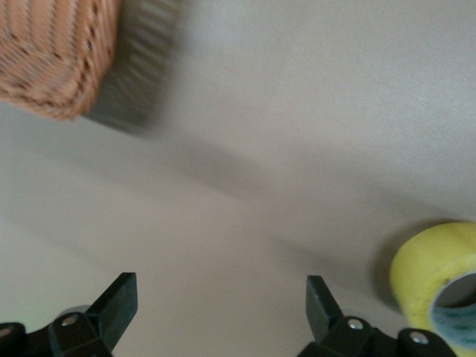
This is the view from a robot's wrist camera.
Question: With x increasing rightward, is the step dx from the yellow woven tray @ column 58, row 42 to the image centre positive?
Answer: Yes

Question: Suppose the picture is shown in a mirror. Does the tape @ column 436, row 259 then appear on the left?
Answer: Yes

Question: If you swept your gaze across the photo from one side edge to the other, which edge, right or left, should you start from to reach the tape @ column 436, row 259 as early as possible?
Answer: Right

